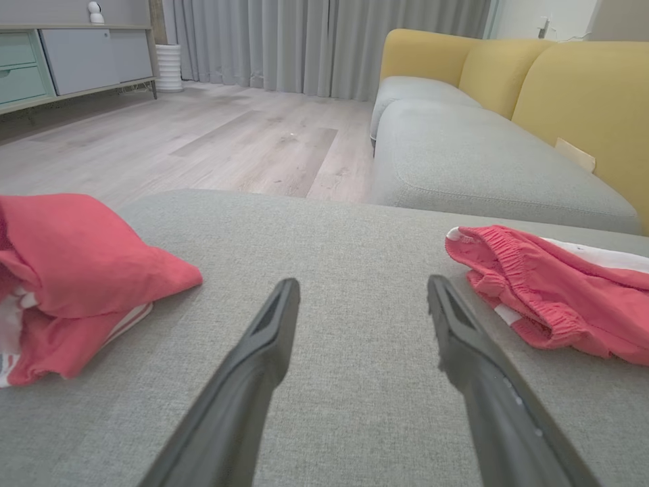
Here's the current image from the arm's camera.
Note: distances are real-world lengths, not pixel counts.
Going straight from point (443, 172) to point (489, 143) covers 0.296m.
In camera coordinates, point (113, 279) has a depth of 0.217m.
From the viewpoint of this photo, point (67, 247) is 0.201m away.
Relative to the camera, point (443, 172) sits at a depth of 0.680m.
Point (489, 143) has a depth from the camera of 0.861m.
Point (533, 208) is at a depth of 0.615m.
